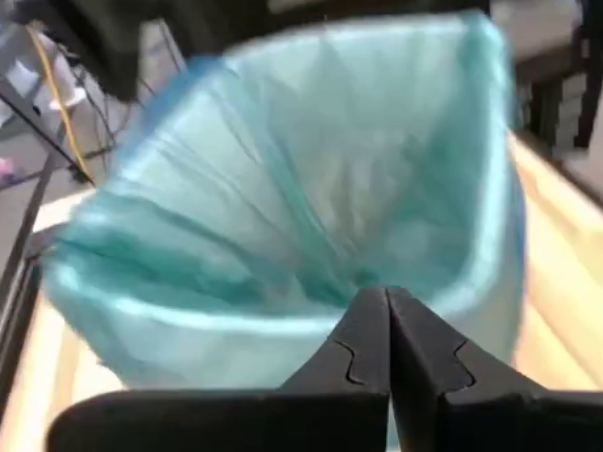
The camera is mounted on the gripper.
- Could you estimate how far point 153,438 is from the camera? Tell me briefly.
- Estimated at 3.7 cm.
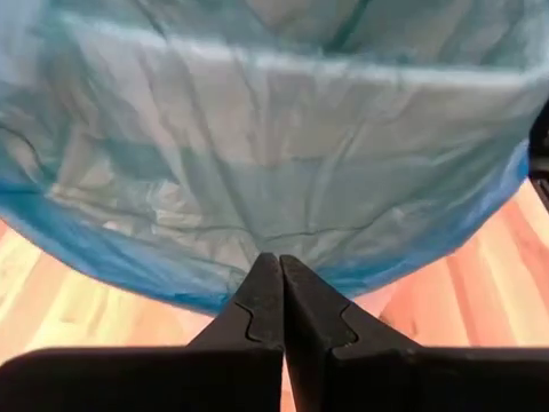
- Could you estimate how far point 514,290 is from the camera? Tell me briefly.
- Estimated at 39.2 cm.
